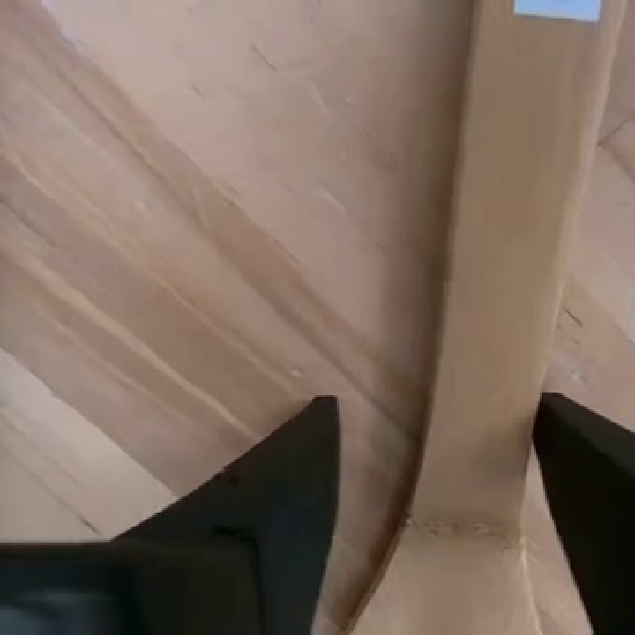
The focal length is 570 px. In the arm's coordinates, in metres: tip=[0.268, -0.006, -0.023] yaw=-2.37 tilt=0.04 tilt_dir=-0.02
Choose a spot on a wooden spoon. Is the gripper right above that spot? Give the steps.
Wooden spoon: pixel (450, 588)
Spot straight below the gripper: (447, 416)
Error right in the picture: about 0.001 m
Error up in the picture: about -0.028 m
Picture right, in the arm's axes = (cos(yaw), sin(yaw)) = (cos(-2.37), sin(-2.37)) = (-0.717, -0.697)
Picture up, in the arm's axes = (-sin(yaw), cos(yaw)) = (0.697, -0.717)
Move = error right * picture right + error up * picture up = 0.001 * (-0.717, -0.697) + (-0.028) * (0.697, -0.717) = (-0.020, 0.019) m
Goal = tip + move = (0.268, -0.006) + (-0.020, 0.019) = (0.248, 0.013) m
Length of the move = sqrt((-0.020)^2 + 0.019^2) = 0.028 m
Lined up (within 0.02 m)? 0.028 >= 0.02, so no
